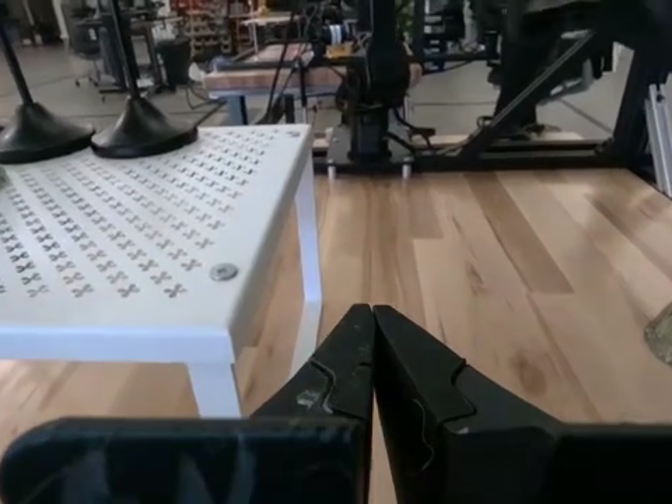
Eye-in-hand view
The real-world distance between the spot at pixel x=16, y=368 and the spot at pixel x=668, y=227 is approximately 0.625 meters.
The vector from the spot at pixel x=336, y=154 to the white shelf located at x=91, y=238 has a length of 0.518 meters.
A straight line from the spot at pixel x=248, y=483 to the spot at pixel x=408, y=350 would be 0.048 meters long.
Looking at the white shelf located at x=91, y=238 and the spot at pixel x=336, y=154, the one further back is the spot at pixel x=336, y=154.
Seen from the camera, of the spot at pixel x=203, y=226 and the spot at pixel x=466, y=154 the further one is the spot at pixel x=466, y=154.
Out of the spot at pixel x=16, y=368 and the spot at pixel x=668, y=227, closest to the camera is the spot at pixel x=16, y=368.
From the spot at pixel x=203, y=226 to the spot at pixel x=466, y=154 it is 0.533 meters.
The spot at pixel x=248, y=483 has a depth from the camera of 0.036 meters.
